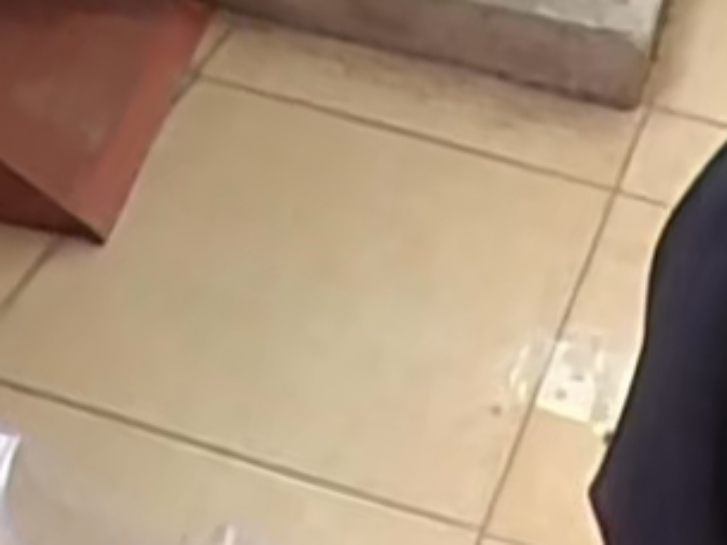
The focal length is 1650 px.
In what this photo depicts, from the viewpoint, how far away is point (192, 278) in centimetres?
98.1

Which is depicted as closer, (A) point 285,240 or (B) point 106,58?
(A) point 285,240

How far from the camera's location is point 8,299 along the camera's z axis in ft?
3.146

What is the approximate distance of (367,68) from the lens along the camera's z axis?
117.0 centimetres

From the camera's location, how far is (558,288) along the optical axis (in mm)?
984

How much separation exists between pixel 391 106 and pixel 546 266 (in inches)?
7.94

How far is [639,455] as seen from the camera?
36.0 cm

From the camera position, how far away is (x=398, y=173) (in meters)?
1.058

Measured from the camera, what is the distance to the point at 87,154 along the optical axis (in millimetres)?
1025

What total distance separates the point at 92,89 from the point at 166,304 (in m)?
0.190

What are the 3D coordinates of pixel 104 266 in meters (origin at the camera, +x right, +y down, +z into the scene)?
(-0.151, -0.004, 0.980)

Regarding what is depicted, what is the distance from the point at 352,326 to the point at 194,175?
0.172 meters

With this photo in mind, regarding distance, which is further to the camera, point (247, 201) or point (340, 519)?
point (247, 201)

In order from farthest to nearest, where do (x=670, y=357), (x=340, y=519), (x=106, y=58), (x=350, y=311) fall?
1. (x=106, y=58)
2. (x=350, y=311)
3. (x=340, y=519)
4. (x=670, y=357)

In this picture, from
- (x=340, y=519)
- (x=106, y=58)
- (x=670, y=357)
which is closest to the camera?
(x=670, y=357)

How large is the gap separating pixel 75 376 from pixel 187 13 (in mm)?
360

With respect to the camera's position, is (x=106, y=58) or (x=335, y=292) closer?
(x=335, y=292)

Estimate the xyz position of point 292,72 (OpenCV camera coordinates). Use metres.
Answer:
(-0.049, -0.141, 1.162)

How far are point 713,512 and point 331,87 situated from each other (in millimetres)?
824

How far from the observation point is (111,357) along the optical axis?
0.926 meters

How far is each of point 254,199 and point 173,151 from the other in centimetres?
8.1

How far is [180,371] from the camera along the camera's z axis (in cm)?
90.8

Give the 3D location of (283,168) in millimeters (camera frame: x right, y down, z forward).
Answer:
(-51, -66, 1056)
